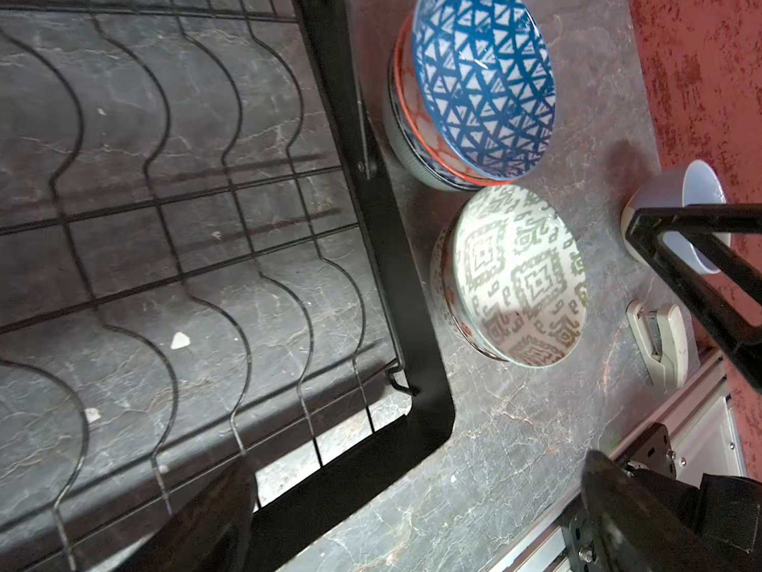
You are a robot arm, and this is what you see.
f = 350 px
Assume the blue triangle-patterned bowl near <479, 47> stays where it is. Does the gripper need to move right to align with it? True or false?
True
Would moving the gripper to the right take it away from the rack near <160, 193>? True or false?
True
To decrease the distance from the rack near <160, 193>, which vertical direction in the image should the gripper take?
Up
The rack near <160, 193> stays where it is. Does the blue triangle-patterned bowl near <479, 47> need to move up or down in the image to get there?
Down
